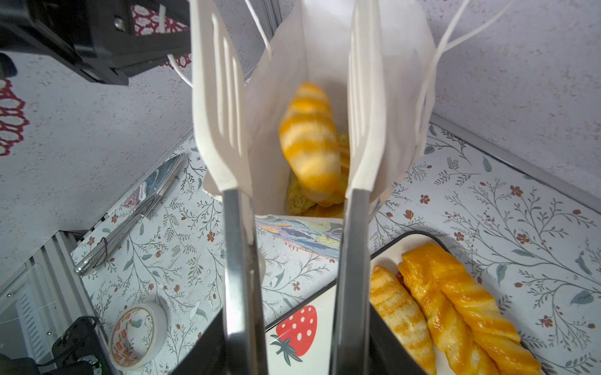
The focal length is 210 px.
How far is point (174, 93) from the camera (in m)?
0.519
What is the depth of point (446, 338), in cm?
28.0
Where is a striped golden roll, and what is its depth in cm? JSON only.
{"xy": [307, 130], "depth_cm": 17.6}
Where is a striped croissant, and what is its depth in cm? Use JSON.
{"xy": [495, 335], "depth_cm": 26.8}
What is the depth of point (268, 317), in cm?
35.6
